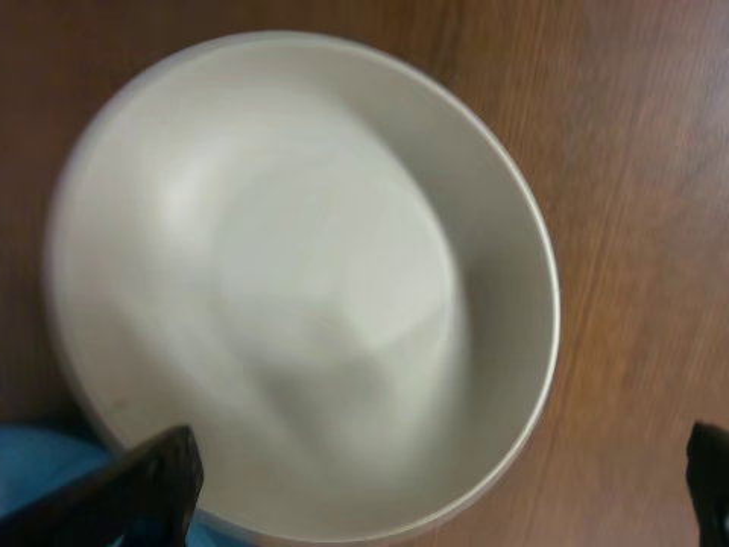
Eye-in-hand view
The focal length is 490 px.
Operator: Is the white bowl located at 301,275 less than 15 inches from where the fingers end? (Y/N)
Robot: Y.
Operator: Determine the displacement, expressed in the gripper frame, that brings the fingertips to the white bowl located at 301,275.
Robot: Left 2.5 inches, down 1.1 inches and forward 5.4 inches.
